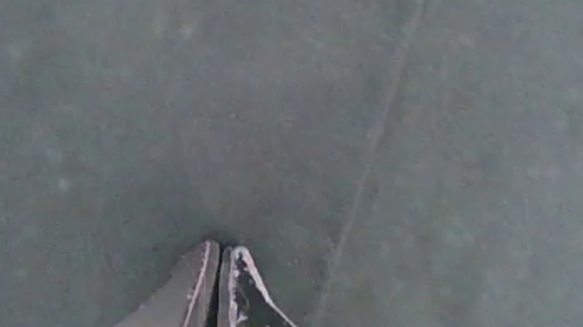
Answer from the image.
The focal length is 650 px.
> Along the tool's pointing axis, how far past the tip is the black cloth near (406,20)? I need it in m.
0.039
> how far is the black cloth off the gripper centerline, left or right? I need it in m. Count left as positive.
-0.042
